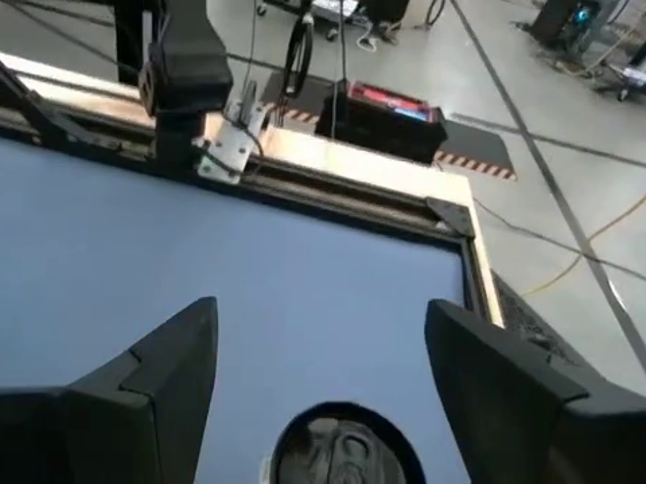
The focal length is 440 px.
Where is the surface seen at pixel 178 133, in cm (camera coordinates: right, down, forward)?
(-16.6, -12.4, 48.6)

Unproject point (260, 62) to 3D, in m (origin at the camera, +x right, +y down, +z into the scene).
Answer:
(-0.363, -1.031, 2.480)

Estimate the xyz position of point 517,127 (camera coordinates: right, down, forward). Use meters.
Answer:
(1.300, -0.775, 3.038)

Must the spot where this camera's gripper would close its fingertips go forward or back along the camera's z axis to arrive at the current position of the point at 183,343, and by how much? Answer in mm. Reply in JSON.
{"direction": "back", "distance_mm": 35}

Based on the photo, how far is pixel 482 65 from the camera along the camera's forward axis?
3.544 meters

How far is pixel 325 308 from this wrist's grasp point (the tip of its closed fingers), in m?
0.327

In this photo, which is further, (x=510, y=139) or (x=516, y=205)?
(x=510, y=139)

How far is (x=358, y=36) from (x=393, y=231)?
3.088 metres

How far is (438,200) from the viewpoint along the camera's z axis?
1.937 feet

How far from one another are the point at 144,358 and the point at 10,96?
0.508 m

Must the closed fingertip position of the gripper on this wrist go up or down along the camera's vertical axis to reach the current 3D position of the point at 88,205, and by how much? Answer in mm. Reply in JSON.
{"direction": "up", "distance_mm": 59}

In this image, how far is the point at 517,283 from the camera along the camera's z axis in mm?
1973

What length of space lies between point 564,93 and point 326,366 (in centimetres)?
390.0

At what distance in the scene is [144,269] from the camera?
406mm

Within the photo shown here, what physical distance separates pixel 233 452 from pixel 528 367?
0.292 m

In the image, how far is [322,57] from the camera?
108.51 inches

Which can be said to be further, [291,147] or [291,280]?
[291,147]

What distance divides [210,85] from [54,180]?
203mm

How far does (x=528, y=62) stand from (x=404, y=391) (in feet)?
13.368

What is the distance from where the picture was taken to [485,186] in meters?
2.475

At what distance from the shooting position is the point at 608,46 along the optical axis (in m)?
3.532

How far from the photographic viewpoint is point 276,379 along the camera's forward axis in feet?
1.192

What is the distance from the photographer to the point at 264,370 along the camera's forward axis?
0.366 meters

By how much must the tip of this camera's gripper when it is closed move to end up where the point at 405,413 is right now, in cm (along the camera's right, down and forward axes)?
(6.8, 12.7, 26.6)

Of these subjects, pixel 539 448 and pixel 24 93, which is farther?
pixel 24 93

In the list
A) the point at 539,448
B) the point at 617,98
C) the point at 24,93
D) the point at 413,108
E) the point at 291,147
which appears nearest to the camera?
the point at 539,448

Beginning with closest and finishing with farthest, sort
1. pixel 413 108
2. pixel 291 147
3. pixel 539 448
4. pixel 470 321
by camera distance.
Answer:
pixel 539 448, pixel 470 321, pixel 291 147, pixel 413 108
